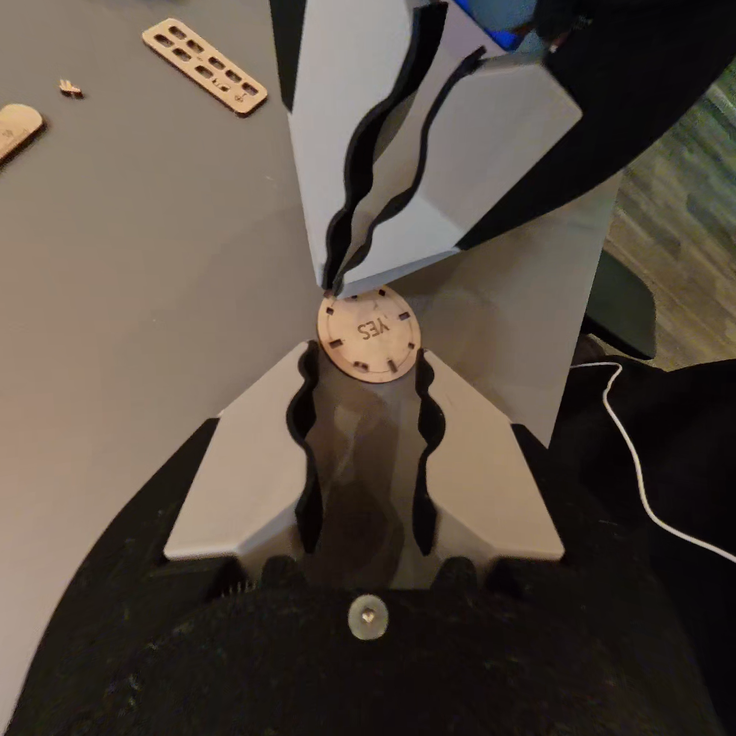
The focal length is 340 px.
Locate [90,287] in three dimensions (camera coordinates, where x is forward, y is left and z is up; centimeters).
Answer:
(13.0, 10.2, 2.9)

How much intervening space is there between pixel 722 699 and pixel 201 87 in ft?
1.12

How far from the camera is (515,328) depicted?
20.6 cm

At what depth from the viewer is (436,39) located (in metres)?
0.08

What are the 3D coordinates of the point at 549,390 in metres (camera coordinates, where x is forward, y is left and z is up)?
(0.201, -0.108, -0.014)

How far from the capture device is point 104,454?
11.6 cm

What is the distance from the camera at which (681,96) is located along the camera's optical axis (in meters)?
0.06

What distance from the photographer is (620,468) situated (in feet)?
0.60

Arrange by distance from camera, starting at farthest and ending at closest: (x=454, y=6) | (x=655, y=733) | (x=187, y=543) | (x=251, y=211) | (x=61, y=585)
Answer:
1. (x=454, y=6)
2. (x=251, y=211)
3. (x=61, y=585)
4. (x=187, y=543)
5. (x=655, y=733)

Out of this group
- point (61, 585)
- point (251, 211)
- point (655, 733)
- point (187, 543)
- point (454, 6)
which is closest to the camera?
point (655, 733)

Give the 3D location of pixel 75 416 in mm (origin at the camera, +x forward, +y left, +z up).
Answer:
(116, 97, -16)

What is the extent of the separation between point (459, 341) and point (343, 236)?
0.09 metres

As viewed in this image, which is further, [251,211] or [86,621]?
[251,211]

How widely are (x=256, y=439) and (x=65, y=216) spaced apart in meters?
0.12

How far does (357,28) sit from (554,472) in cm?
10.6

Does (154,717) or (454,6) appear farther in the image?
(454,6)

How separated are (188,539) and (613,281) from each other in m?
0.44

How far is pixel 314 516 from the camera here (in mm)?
70

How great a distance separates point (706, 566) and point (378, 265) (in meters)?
0.19

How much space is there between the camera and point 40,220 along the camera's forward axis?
0.13m

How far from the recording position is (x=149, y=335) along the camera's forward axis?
0.13 m

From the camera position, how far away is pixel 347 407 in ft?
0.50

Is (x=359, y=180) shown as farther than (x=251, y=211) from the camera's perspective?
No
